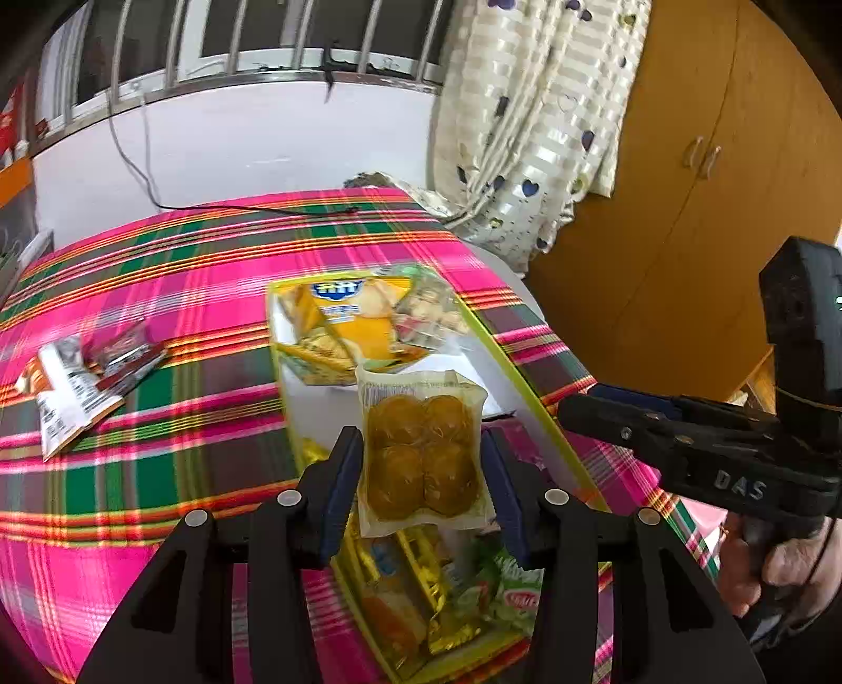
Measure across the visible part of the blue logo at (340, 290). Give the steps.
True size ≈ 3.2 cm
Edge pixels: (311, 291), (359, 290)
Size in pixels = √((359 − 311)² + (291 − 290)²) = 48 px
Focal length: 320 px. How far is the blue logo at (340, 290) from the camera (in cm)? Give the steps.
Distance = focal length × true size ÷ size in pixels = 320 × 3.2 ÷ 48 = 21.3 cm
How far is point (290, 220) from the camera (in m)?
0.393
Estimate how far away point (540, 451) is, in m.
0.193
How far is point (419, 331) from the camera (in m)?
0.214
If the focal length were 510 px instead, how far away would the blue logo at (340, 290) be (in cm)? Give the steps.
Distance = focal length × true size ÷ size in pixels = 510 × 3.2 ÷ 48 = 34.0 cm
